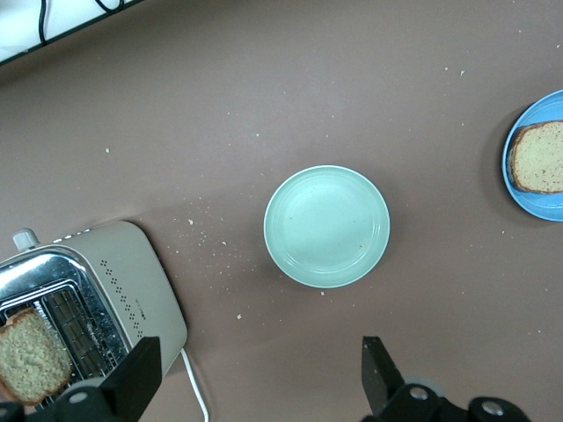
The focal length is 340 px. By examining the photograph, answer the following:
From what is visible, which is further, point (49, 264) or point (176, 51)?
point (176, 51)

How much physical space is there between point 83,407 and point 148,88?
20.77 inches

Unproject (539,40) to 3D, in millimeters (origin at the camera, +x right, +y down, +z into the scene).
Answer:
(378, -258, 502)

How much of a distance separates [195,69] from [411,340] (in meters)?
0.575

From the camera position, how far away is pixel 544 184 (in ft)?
1.689

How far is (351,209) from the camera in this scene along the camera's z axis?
1.798ft

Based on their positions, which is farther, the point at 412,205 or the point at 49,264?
the point at 412,205

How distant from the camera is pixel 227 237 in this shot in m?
0.571

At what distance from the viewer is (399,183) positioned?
54.5 centimetres

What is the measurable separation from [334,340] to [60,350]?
1.351ft

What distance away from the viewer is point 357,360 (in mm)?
602

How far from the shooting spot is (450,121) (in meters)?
0.526

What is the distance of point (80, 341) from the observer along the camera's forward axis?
0.426 m

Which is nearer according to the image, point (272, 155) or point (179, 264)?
point (272, 155)

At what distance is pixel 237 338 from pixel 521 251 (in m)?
0.503

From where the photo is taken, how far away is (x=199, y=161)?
21.67 inches

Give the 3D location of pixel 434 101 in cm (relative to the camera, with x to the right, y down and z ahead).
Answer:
(23.1, -17.5, 52.2)

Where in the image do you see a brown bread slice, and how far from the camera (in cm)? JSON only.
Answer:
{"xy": [31, 353], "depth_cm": 40.7}
